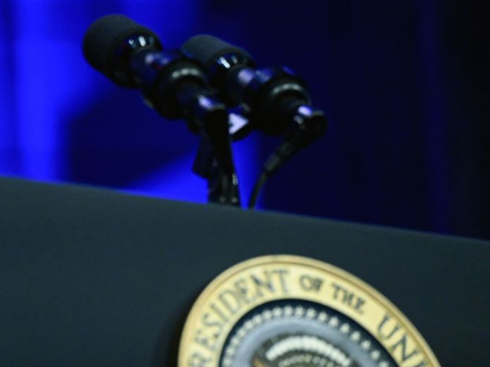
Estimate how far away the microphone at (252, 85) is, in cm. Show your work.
Edge pixels: (181, 51), (325, 118)
Physical span parallel to the image plane: about 11.6 cm
Apparent span = sqrt((325 - 181)^2 + (118 - 51)^2) = 159 px
Focal length: about 6310 px
Depth = focal length * physical span / apparent span = 6310 * 11.6 / 159 = 460.4 cm
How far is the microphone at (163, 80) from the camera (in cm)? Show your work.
Edge pixels: (88, 26), (227, 121)
Physical span parallel to the image plane: about 12.2 cm
Apparent span = sqrt((227 - 88)^2 + (121 - 26)^2) = 168 px
Depth = focal length * physical span / apparent span = 6310 * 12.2 / 168 = 458.2 cm
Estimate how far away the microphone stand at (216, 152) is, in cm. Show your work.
Edge pixels: (212, 111), (225, 205)
Physical span parallel to the image plane: about 6.9 cm
Apparent span = sqrt((225 - 212)^2 + (205 - 111)^2) = 95 px
Depth = focal length * physical span / apparent span = 6310 * 6.9 / 95 = 458.3 cm
